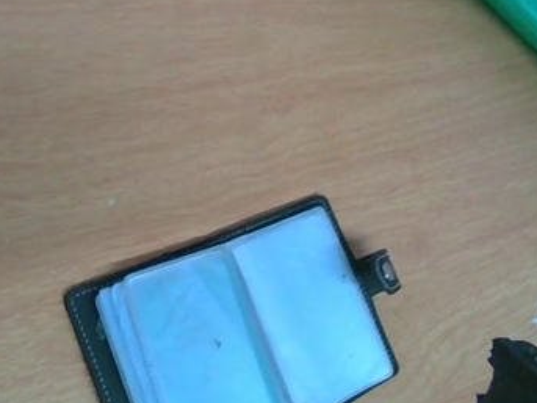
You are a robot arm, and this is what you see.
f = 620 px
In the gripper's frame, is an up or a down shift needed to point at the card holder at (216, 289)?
down
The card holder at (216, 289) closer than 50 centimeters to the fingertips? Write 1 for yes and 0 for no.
1
